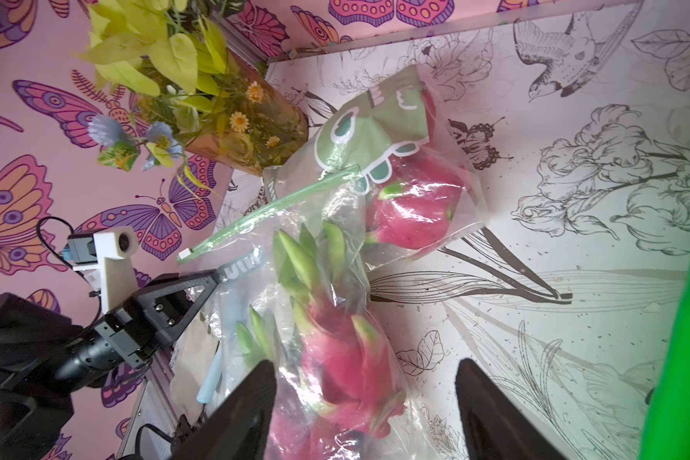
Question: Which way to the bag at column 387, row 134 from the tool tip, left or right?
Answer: right

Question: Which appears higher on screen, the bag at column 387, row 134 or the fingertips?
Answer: The bag at column 387, row 134

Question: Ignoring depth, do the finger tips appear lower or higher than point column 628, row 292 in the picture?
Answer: Lower

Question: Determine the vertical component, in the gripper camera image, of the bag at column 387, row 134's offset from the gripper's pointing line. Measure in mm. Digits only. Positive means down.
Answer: -51

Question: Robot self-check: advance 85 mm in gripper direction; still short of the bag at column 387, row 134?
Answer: Yes

